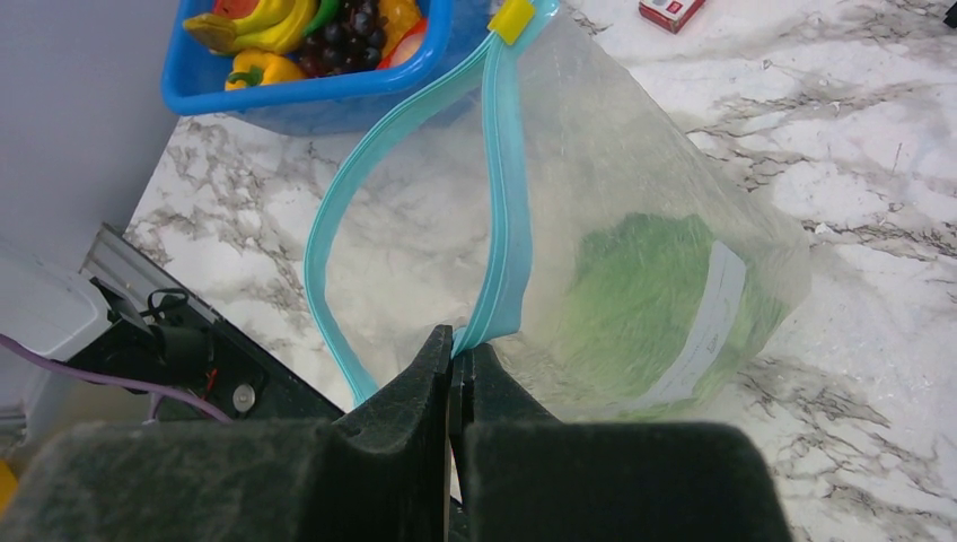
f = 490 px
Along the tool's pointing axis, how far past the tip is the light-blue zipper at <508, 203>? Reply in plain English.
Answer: I'd say 19 mm.
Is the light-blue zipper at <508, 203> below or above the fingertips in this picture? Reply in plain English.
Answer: The light-blue zipper at <508, 203> appears above the fingertips in the picture.
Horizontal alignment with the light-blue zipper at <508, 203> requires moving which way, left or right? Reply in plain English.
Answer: Right.
